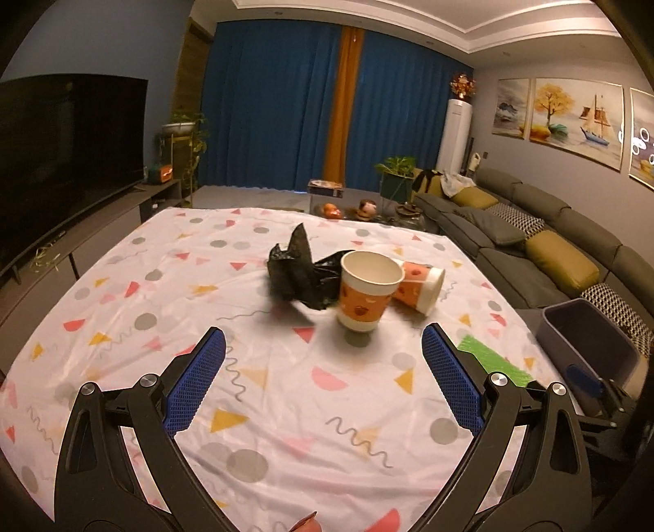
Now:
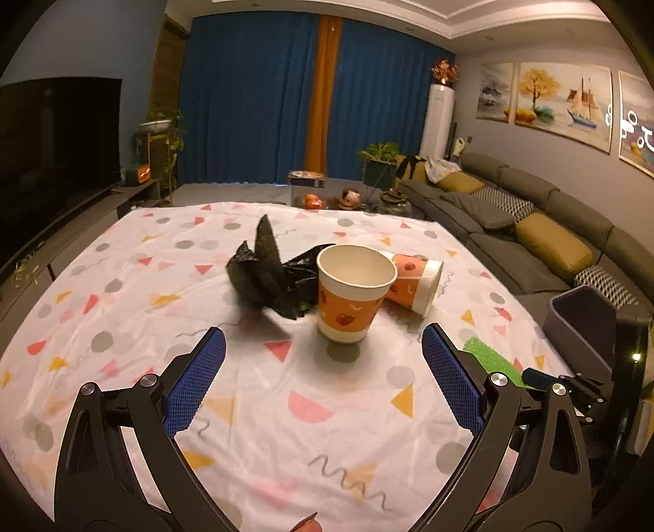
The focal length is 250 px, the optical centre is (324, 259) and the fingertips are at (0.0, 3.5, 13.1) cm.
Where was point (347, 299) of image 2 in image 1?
[364, 293]
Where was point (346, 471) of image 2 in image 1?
[356, 431]
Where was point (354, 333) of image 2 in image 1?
[367, 323]
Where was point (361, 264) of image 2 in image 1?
[376, 267]
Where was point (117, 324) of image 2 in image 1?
[160, 307]
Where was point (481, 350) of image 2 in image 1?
[479, 350]
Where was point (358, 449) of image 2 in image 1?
[366, 414]
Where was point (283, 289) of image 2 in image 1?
[313, 284]
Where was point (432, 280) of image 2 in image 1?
[434, 284]
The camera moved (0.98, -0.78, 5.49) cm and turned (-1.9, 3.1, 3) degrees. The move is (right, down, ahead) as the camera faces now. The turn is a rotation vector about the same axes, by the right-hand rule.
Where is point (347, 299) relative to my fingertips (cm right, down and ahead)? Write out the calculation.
Match in image 1: (364, 293)
Lens distortion: small
With the camera's turn undone = (364, 293) rotated by (1.9, -3.1, -3) degrees = (352, 283)
Disparity in y = 283 - 299 = -16 px
Pixels from centre = 283 - 259 = 24 px
Depth = (focal length * move down - pixels from centre * move ahead) / disparity = (250 * (-0.78) - 24 * 5.49) / (-16) = (-195 - 131.76) / (-16) = -326.76 / (-16) = 20.4 cm
Right of the camera = (x - centre x) * depth / focal length = (347 - 324) * 20.4 / 250 = 1.9 cm
Down from the camera = (y - centre y) * depth / focal length = (299 - 259) * 20.4 / 250 = 3.3 cm
Offset = (right, down, depth) - fingertips = (1.9, 3.3, 20.4) - (0.0, 3.5, 13.1) = (1.9, -0.2, 7.3) cm
Between the fingers? no
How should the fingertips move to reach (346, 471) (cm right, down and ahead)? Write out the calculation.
Match in image 1: (356, 431)
Lens distortion: too large to triangulate
Depth by eye ≈ 12.6 cm
Right of the camera ≈ 1.6 cm
Down from the camera ≈ 14.7 cm
Offset = (right, down, depth) - fingertips = (1.6, 14.7, 12.6) - (0.0, 3.5, 13.1) = (1.6, 11.2, -0.5) cm
Between the fingers? no
